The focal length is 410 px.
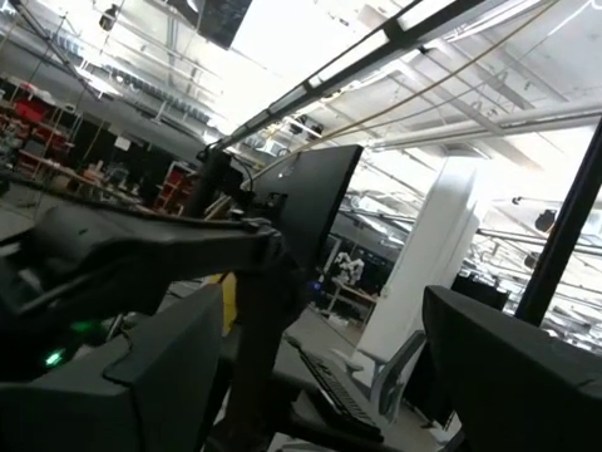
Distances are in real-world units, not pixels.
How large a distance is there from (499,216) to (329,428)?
442.7 centimetres

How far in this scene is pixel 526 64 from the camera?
3.269 meters

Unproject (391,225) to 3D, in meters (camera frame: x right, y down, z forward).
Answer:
(1.139, -0.005, 5.174)

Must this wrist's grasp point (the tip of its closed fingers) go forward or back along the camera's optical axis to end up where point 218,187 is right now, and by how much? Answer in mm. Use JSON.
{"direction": "forward", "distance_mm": 852}

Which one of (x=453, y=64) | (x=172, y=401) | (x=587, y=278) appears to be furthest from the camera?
(x=587, y=278)

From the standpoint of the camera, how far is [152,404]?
0.064 m

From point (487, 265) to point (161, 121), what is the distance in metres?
4.466

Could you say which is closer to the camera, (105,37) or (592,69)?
(592,69)

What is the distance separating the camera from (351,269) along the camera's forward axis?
15.866 ft

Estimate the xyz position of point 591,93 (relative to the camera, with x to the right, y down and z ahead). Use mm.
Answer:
(2265, -1033, 3234)

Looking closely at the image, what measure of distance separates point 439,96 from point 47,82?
471.0cm

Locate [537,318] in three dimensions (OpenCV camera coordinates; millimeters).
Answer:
(362, 142, 630)

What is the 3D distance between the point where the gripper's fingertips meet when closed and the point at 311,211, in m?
0.896

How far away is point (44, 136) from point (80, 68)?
38.73 inches

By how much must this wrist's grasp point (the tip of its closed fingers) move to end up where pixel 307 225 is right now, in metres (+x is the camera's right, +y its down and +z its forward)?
(0.009, -0.021, 0.860)

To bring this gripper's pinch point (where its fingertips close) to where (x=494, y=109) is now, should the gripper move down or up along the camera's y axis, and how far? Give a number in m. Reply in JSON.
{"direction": "up", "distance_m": 1.121}

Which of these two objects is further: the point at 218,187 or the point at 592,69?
the point at 592,69

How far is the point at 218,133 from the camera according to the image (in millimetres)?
5478

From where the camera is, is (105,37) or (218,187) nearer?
(218,187)

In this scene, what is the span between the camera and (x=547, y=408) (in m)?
0.064

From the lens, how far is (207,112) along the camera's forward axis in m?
5.438

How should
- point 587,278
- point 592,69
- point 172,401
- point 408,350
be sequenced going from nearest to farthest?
1. point 172,401
2. point 408,350
3. point 592,69
4. point 587,278

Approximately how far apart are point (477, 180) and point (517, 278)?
1.455 meters

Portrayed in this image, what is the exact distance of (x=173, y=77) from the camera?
5296mm

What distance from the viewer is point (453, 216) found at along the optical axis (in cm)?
391.8

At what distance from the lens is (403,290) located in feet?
13.006

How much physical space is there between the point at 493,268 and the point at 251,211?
13.888 feet
